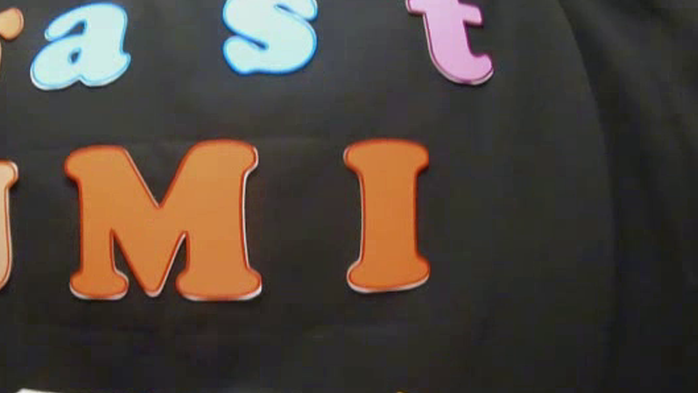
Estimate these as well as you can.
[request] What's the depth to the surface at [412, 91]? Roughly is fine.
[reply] 79 cm
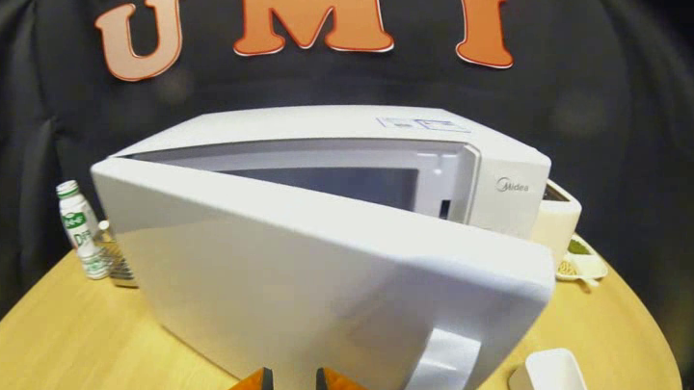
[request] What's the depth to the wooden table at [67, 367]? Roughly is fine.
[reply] 23 cm
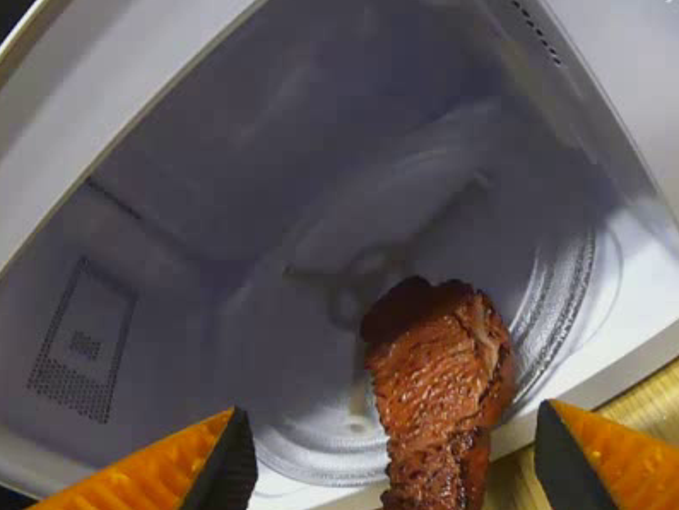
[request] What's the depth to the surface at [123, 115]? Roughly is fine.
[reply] 11 cm
